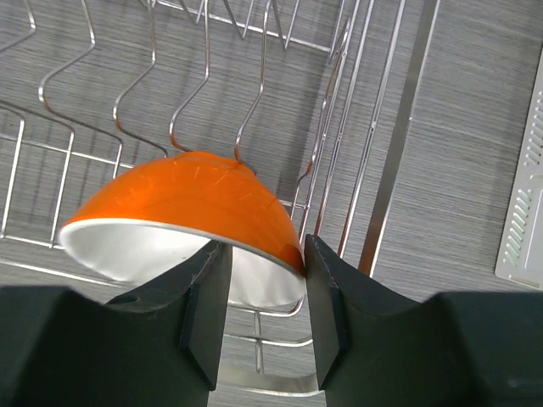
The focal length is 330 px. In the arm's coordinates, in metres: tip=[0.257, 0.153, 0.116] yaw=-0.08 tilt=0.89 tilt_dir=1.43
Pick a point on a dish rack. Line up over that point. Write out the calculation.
Dish rack: pixel (268, 23)
Spot straight below the gripper: (266, 243)
Gap right in the picture ≈ 0.006 m
Gap up in the picture ≈ 0.154 m
Picture right, in the arm's axes = (cos(yaw), sin(yaw)) = (cos(-0.08), sin(-0.08)) = (0.997, -0.080)
Picture up, in the arm's axes = (-sin(yaw), cos(yaw)) = (0.080, 0.997)
Move = gap right × picture right + gap up × picture up = 0.006 × (0.997, -0.080) + 0.154 × (0.080, 0.997) = (0.018, 0.153) m
New position = tip + move = (0.257, 0.153) + (0.018, 0.153) = (0.275, 0.306) m
Length of the move = √(0.018² + 0.153²) = 0.154 m
Lined up before moving (within 0.02 m)? 0.154 ≥ 0.02, so no
